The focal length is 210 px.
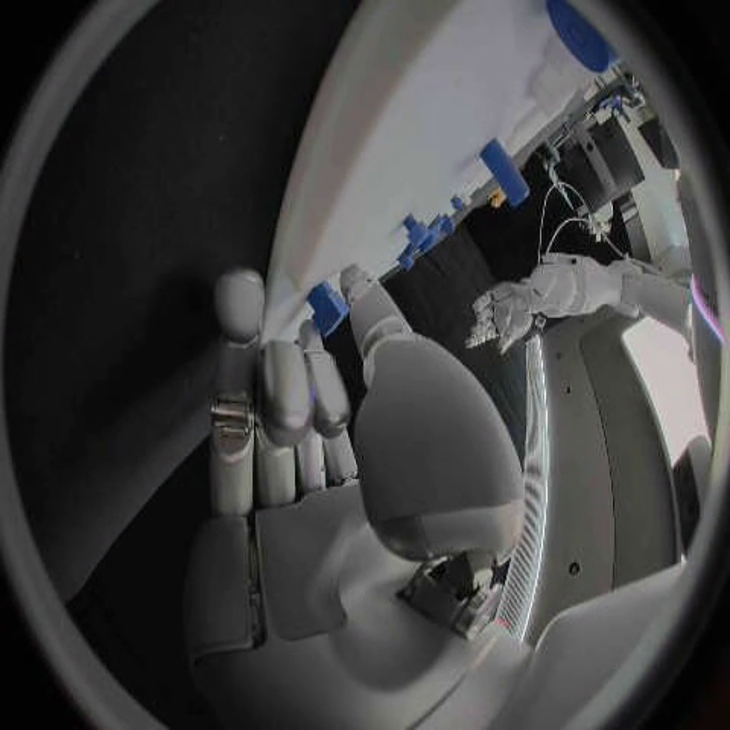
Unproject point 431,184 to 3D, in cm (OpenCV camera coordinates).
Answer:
(4.0, -8.1, 9.4)

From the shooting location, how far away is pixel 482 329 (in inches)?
14.64

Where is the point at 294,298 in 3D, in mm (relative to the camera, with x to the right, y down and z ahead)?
(-41, -33, 121)

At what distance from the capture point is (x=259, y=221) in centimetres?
6.4

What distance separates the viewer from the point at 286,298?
0.113 m

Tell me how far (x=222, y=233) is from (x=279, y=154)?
0.091 feet

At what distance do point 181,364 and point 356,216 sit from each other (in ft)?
0.324

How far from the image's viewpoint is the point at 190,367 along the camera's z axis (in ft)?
0.290

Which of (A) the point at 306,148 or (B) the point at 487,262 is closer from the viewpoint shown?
(A) the point at 306,148

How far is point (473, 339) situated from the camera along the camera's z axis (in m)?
0.377

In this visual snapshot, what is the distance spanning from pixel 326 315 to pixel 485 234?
112.12 inches

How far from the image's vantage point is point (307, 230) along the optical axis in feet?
0.207

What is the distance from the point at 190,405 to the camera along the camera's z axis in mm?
114

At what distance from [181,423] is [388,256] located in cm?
23.9

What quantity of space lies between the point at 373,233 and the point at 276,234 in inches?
1.87

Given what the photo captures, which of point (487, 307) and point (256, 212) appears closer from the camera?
point (256, 212)

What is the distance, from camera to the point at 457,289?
162.1 centimetres

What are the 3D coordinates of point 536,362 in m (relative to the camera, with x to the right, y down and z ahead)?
(2.344, -0.016, 2.118)

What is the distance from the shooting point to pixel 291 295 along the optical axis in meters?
0.115

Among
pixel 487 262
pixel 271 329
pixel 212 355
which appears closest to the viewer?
pixel 212 355

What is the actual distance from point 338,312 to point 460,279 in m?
1.930

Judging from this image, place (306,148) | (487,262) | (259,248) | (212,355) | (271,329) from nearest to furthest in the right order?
(306,148) < (259,248) < (212,355) < (271,329) < (487,262)

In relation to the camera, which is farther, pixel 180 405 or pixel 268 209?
pixel 180 405
